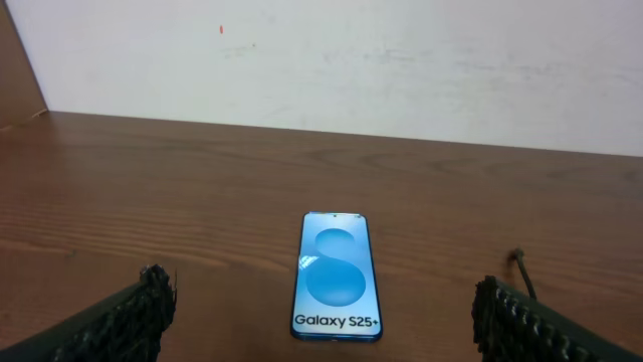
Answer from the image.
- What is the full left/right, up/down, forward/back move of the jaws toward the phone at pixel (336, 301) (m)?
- 0.011 metres to the right, 0.146 metres down and 0.138 metres forward to get there.
